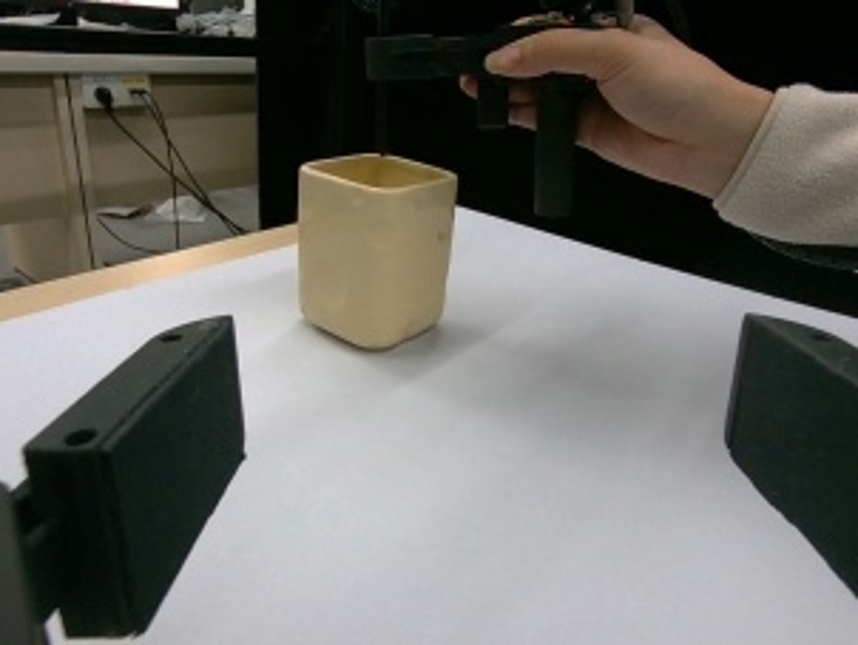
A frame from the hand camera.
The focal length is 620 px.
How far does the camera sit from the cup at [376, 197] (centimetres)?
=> 35.5 centimetres
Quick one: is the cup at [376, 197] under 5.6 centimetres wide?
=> no
